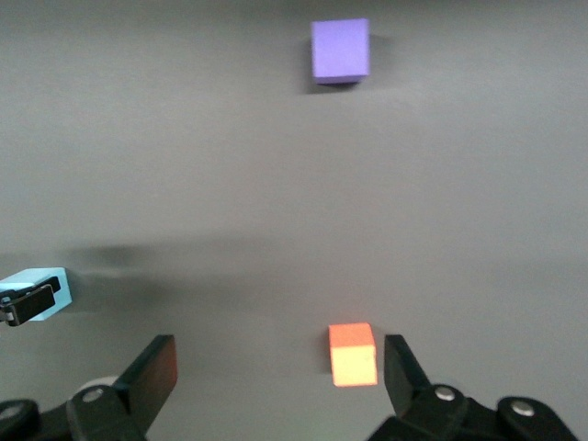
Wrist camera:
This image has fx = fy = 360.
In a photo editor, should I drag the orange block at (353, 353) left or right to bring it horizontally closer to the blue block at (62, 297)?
Left

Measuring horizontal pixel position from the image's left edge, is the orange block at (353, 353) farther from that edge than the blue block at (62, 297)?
Yes

